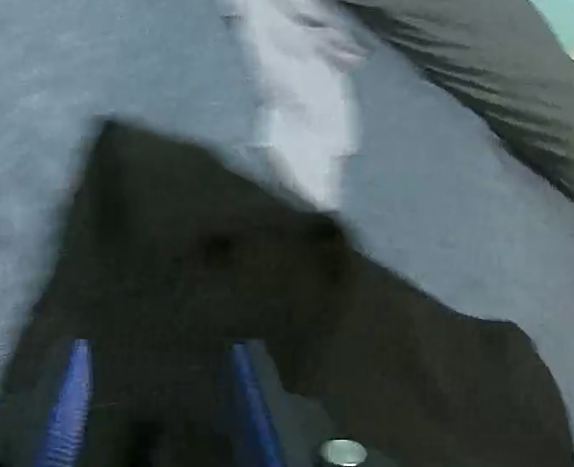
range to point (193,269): 23.7 cm
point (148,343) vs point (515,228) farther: Point (515,228)
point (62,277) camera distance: 20.2 cm
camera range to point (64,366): 9.3 cm
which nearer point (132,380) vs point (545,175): Point (132,380)
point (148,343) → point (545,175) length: 105.6 cm
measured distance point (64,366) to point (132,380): 11.2 cm
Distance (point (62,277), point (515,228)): 73.1 cm
